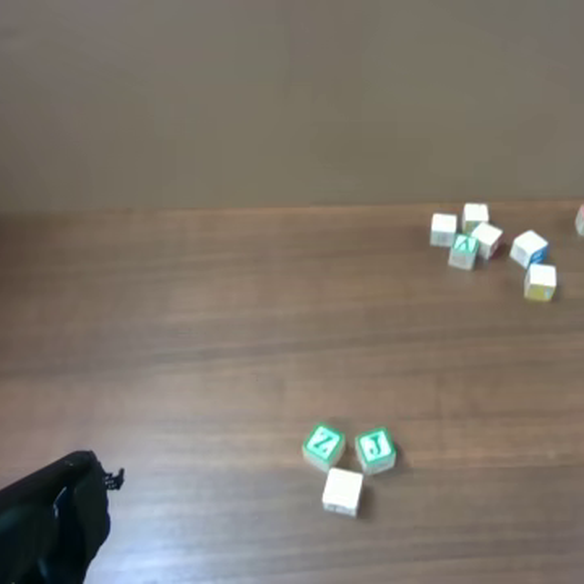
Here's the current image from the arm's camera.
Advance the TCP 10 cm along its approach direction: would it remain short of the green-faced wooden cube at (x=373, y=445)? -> Yes
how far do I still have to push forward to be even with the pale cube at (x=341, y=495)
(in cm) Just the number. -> 26.4
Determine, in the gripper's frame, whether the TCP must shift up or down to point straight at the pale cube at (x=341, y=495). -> down
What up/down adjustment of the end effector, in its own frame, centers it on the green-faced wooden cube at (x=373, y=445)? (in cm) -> 26.9 down
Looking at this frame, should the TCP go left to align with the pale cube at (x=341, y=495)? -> Yes
